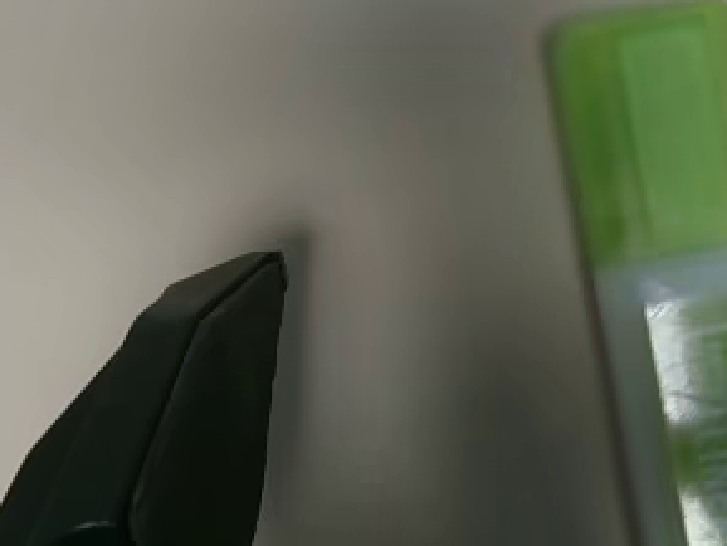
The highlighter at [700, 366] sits 13.1 cm from the camera.
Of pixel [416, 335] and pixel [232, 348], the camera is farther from pixel [416, 335].
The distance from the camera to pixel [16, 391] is 14.5 cm.
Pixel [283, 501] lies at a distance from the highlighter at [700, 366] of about 6.2 cm.
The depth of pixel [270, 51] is 14.2 cm.
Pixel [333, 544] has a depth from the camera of 14.2 cm.
